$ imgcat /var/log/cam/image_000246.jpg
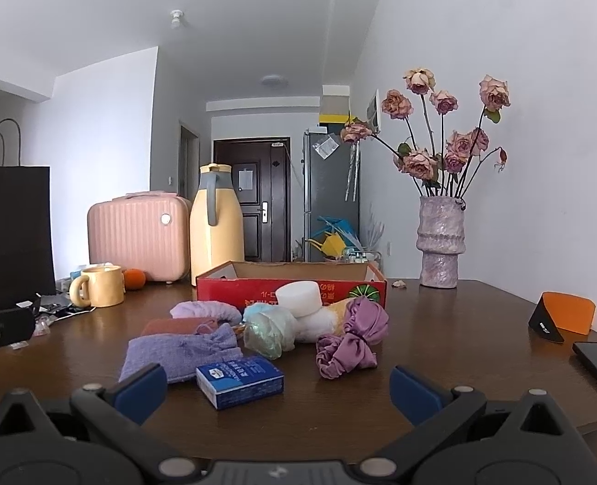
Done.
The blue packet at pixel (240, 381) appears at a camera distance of 11.8 inches.
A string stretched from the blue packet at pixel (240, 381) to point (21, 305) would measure 22.3 inches.
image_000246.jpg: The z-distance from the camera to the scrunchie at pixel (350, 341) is 14.6 inches.
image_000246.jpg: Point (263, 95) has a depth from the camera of 181.6 inches.
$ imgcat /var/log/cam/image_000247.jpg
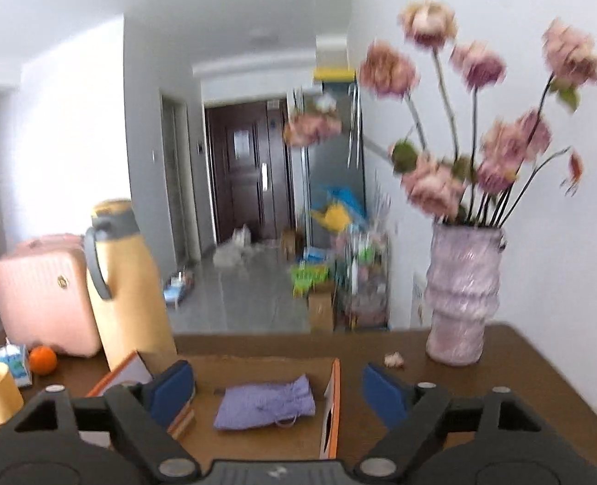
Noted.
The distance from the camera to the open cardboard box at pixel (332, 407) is 15.0 inches.
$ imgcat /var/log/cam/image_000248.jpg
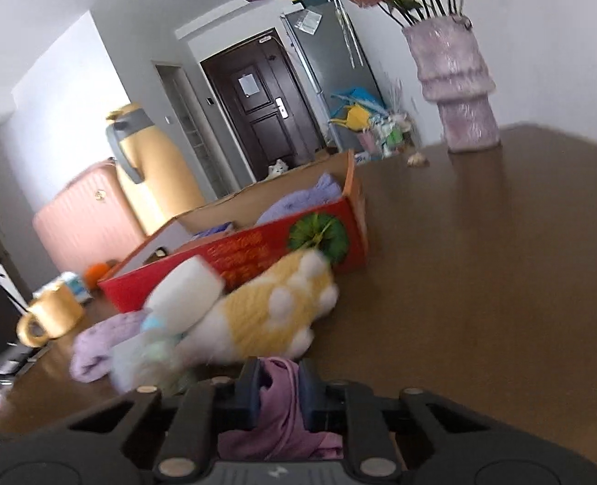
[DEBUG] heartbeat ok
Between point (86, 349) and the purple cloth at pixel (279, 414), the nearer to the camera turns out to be the purple cloth at pixel (279, 414).
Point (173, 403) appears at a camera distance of 3.5 inches.
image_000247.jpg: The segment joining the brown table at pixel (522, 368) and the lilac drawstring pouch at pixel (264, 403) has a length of 17.9 inches.
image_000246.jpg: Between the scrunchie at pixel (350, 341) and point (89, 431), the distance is 13.0 inches.
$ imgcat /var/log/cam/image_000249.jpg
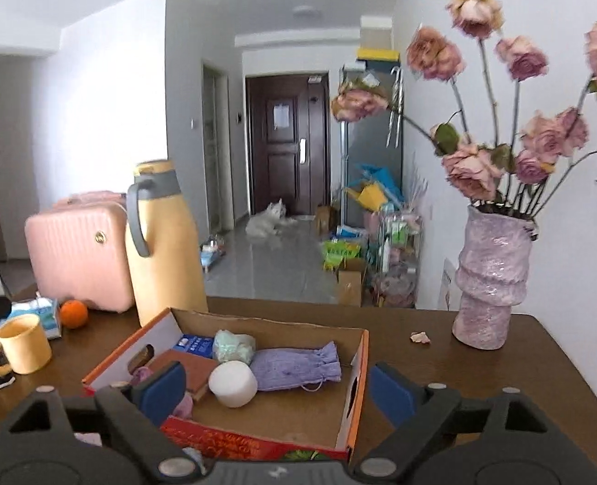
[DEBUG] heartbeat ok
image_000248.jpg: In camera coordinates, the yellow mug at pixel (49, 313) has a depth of 19.4 inches.
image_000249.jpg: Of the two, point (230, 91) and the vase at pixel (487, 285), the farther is point (230, 91).
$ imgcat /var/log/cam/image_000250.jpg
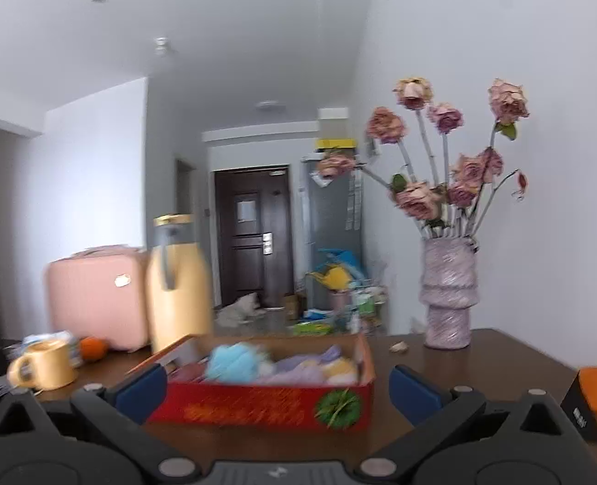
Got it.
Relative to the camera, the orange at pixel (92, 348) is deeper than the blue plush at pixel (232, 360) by 6.7 inches.
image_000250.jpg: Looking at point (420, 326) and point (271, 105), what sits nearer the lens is point (420, 326).
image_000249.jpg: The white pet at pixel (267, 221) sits 168.0 inches from the camera.
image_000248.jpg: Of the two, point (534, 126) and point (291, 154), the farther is point (291, 154).
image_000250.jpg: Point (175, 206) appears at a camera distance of 144.0 inches.
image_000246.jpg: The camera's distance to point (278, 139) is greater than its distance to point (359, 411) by 189.3 inches.
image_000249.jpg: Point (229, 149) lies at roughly 164.7 inches from the camera.
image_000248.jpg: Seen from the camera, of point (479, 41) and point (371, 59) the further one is point (371, 59).
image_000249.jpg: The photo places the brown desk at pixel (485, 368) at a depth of 18.9 inches.
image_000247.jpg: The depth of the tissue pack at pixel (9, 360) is 18.1 inches.
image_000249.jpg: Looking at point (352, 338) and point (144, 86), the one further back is point (144, 86).
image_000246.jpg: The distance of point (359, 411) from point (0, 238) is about 28.7 inches.
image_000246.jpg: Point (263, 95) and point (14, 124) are 133.7 inches apart.
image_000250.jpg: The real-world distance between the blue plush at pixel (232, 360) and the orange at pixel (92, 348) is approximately 16.0 inches.
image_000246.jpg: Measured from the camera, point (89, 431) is 2.6 inches away.
